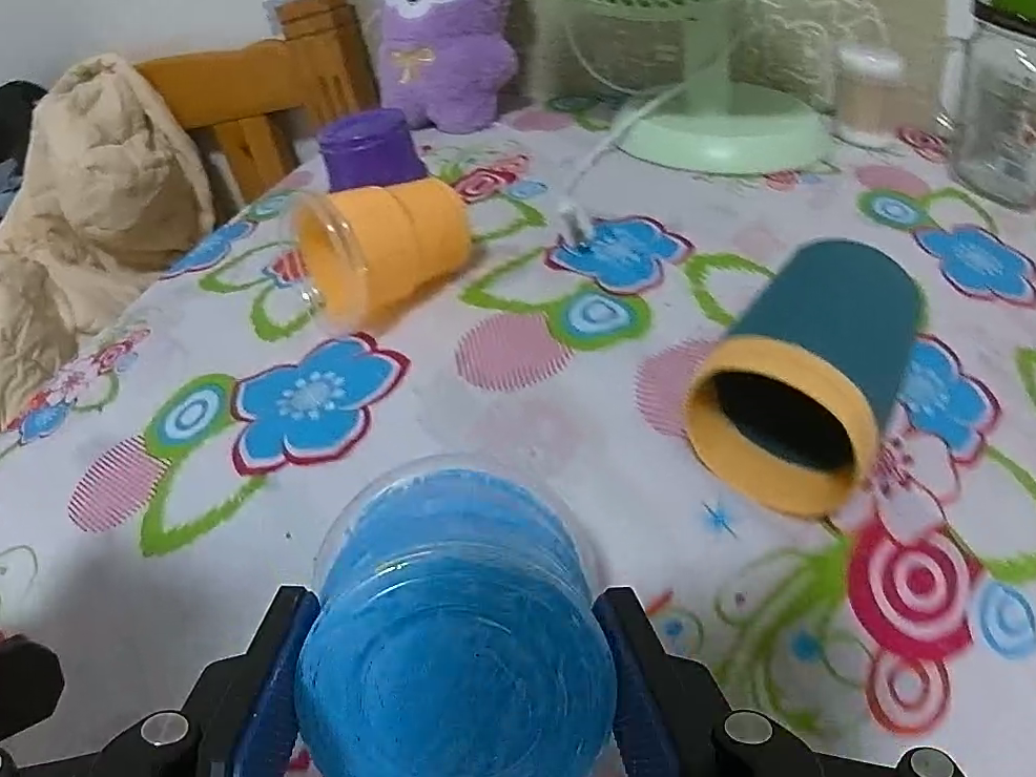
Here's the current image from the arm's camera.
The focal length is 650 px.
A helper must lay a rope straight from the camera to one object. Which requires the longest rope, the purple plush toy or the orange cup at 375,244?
the purple plush toy
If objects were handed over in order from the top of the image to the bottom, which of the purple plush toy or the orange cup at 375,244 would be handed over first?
the purple plush toy
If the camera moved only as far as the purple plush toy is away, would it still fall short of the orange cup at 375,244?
no
